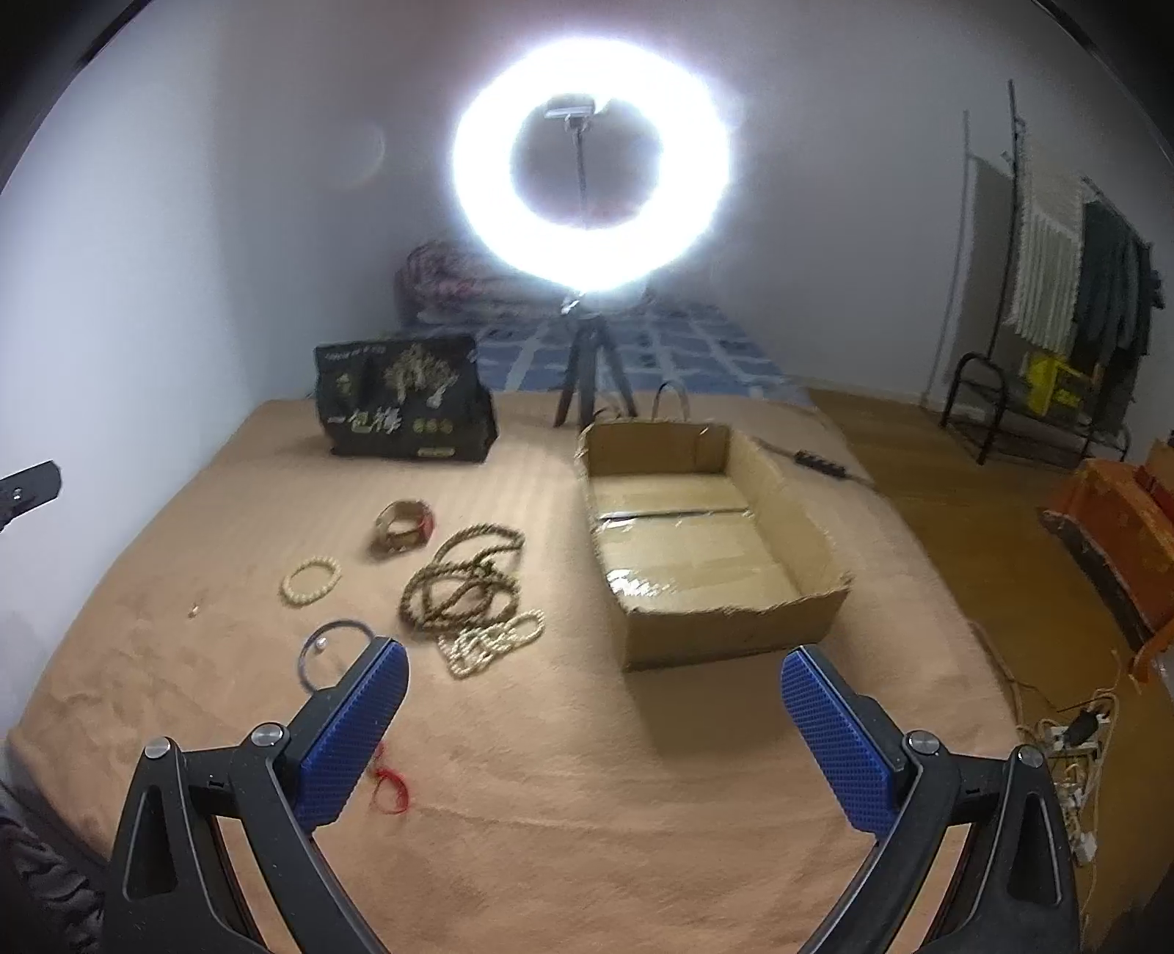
Input: Determine the 3D coordinates of the jewelry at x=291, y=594 in the camera frame, defined as x right, y down, z forward, and express them in inches.
Output: (-10.5, 3.0, 13.2)
